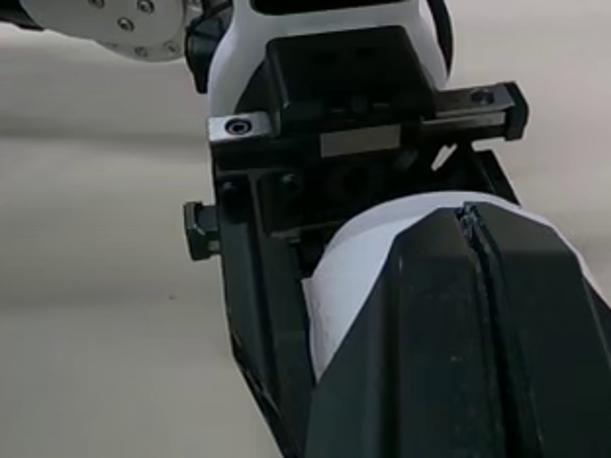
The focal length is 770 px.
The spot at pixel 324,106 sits 16.8 centimetres from the camera.
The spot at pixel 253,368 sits 14.8 centimetres from the camera.
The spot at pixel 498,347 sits 6.6 centimetres from the camera.
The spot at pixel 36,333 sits 24.7 centimetres from the camera.
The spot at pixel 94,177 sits 29.6 centimetres from the camera.
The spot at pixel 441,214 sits 8.9 centimetres from the camera.
